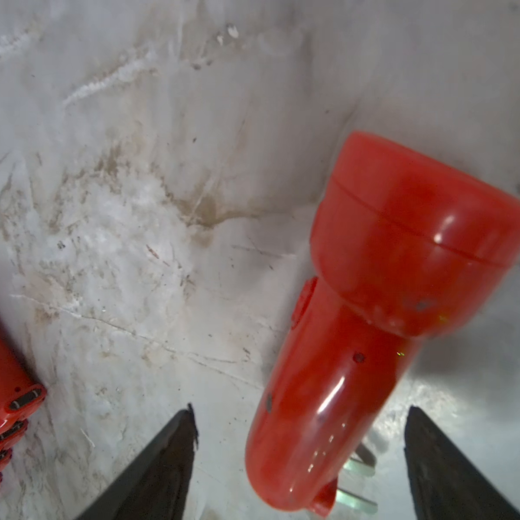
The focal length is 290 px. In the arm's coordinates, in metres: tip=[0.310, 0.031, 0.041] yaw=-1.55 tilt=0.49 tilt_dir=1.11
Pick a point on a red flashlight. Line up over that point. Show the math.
Red flashlight: pixel (419, 235)
Going straight down, the gripper lands at: (301, 424)
Offset right in the image ≈ 0.031 m
Offset up in the image ≈ 0.063 m
Image right, in the arm's axes = (cos(yaw), sin(yaw)) = (cos(-1.55), sin(-1.55)) = (0.021, -1.000)
Image up, in the arm's axes = (-sin(yaw), cos(yaw)) = (1.000, 0.021)
Move = offset right × image right + offset up × image up = 0.031 × (0.021, -1.000) + 0.063 × (1.000, 0.021) = (0.064, -0.030) m
Target = tip + move = (0.310, 0.031) + (0.064, -0.030) = (0.374, 0.001) m
Length of the move = √(0.064² + (-0.030)²) = 0.071 m
Lined up before the move (within 0.02 m)? 0.071 ≥ 0.02, so no
